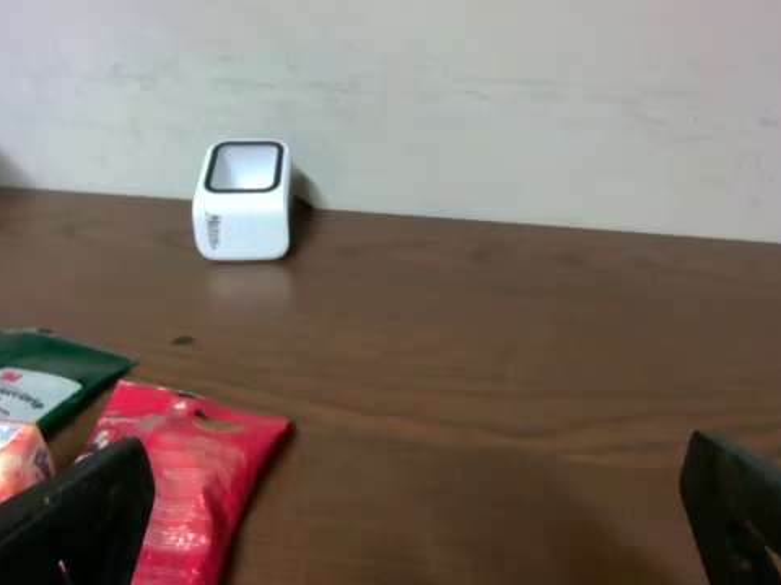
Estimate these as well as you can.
Decreasing the gripper's distance from the green package at 25,376 requires a lateral move to the left.
Increasing the gripper's distance from the small orange box at 2,463 requires a lateral move to the right.
